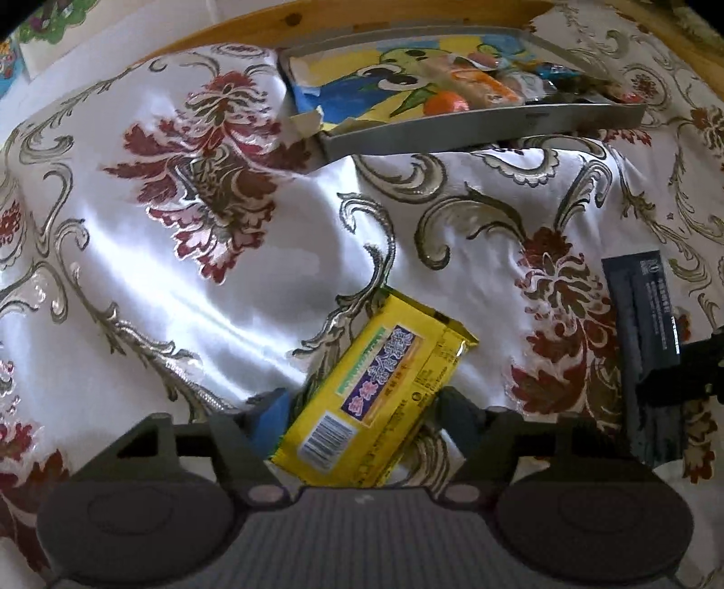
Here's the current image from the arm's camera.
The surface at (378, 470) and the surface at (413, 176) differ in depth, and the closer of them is the surface at (378, 470).
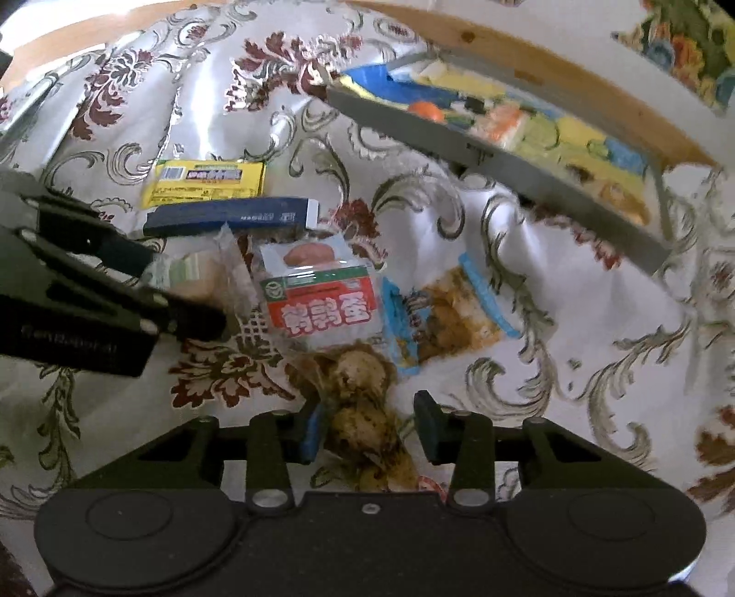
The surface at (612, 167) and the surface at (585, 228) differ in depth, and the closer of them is the surface at (585, 228).
